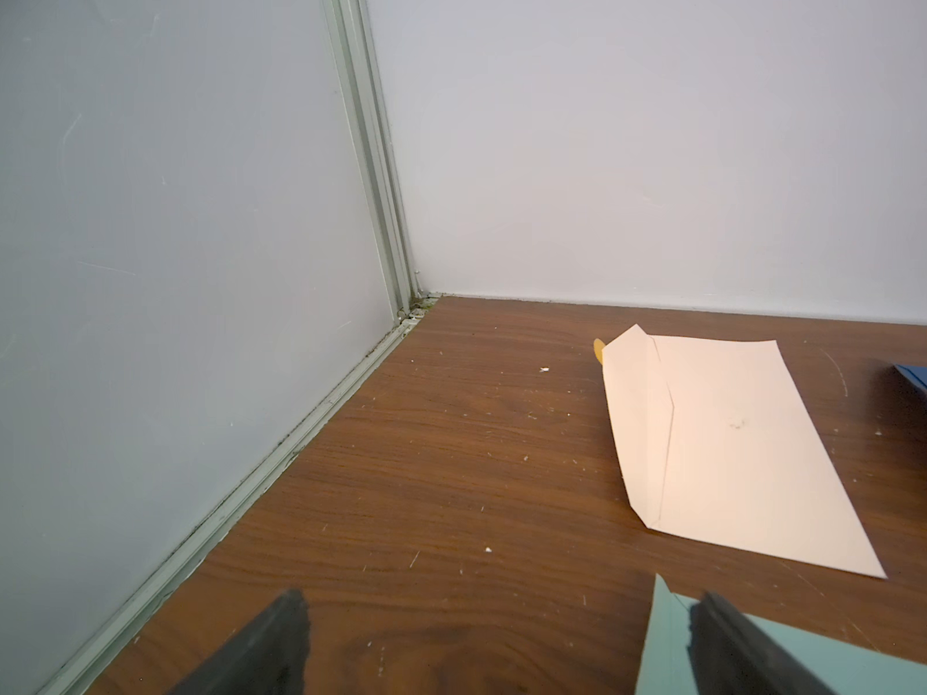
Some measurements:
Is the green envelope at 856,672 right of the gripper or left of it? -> right
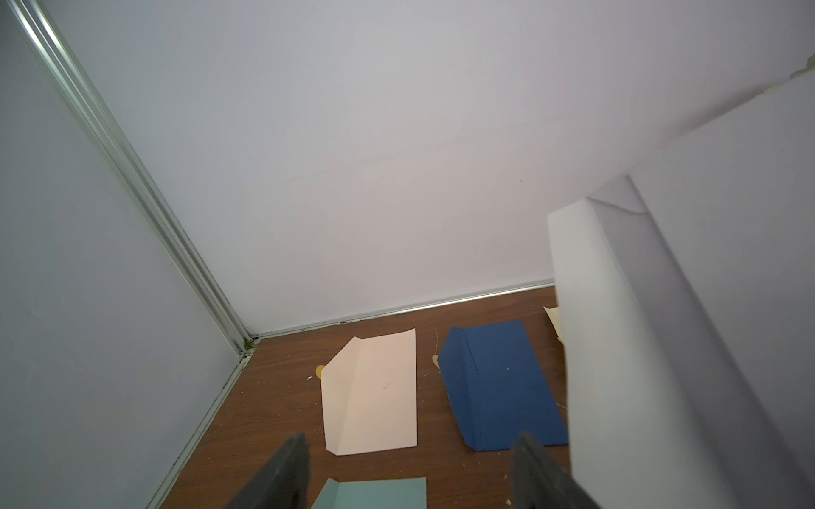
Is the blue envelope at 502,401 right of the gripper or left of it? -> right
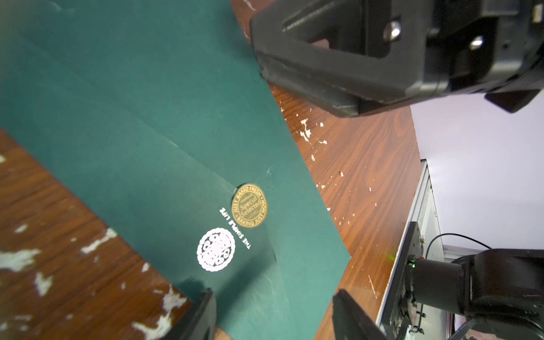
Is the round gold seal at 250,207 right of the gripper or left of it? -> left
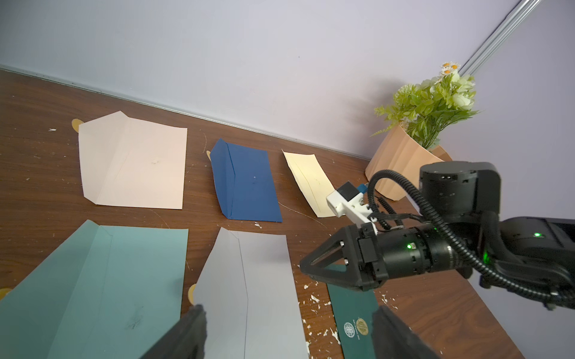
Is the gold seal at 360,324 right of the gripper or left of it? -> right
